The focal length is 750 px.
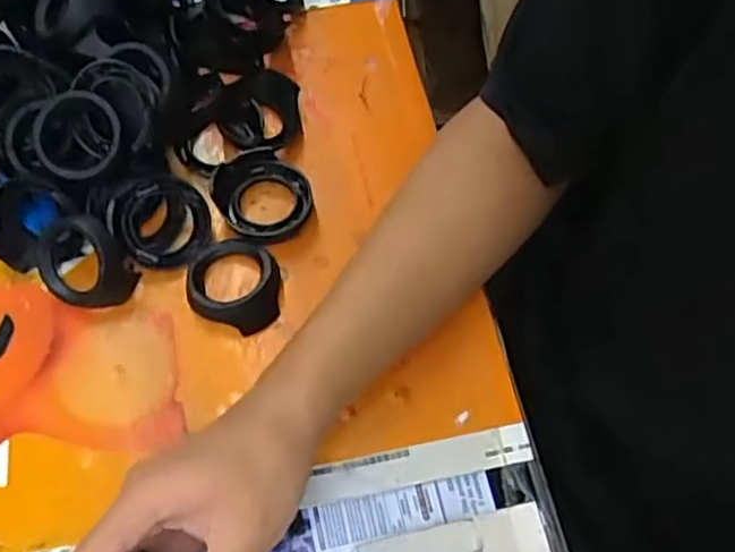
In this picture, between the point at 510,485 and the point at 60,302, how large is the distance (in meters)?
0.312

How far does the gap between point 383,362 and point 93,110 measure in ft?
0.825

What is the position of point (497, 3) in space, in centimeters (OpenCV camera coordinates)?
(12.8, -26.7, 73.9)

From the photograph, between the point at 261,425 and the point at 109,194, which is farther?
the point at 109,194

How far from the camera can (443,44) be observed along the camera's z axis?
890 mm

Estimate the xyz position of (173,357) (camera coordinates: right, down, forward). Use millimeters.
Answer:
(-125, 53, 487)

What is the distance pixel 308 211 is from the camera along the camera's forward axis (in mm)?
511

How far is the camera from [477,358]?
0.491 metres

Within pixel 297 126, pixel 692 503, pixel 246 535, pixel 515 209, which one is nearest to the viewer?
pixel 246 535

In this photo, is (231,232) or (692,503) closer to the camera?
(692,503)

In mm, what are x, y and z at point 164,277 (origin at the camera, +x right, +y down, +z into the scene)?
(-137, 1, 508)

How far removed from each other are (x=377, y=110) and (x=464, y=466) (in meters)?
0.270

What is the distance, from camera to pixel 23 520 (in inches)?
17.39

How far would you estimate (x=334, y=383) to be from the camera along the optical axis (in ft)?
1.366

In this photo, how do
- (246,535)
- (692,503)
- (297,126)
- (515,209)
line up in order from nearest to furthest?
(246,535), (692,503), (515,209), (297,126)

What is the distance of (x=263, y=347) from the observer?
1.622 feet

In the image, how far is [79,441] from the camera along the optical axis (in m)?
0.463

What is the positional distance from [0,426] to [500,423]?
30.9cm

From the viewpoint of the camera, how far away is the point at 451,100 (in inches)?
36.73

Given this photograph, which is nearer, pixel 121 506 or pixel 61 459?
pixel 121 506

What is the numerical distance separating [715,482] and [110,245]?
15.09 inches

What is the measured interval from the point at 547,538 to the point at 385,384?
13.4 cm

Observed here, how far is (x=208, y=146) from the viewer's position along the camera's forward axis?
554 mm
